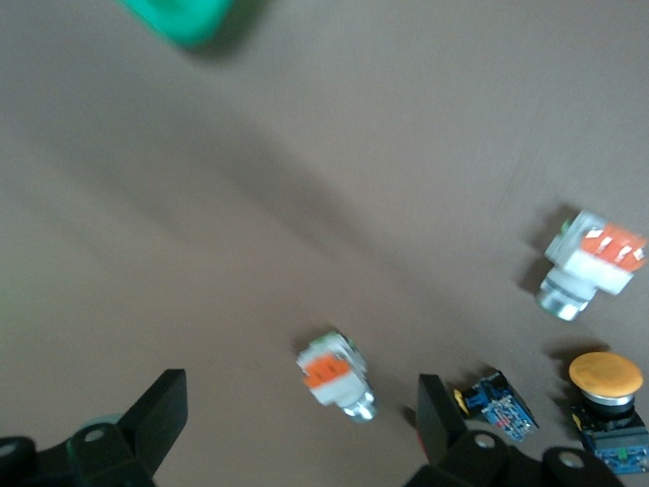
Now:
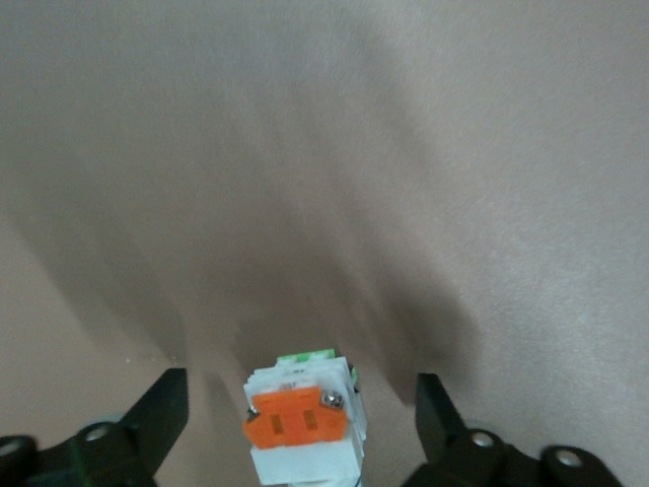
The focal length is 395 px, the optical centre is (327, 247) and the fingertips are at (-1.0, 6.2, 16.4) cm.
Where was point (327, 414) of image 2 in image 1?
[335, 364]
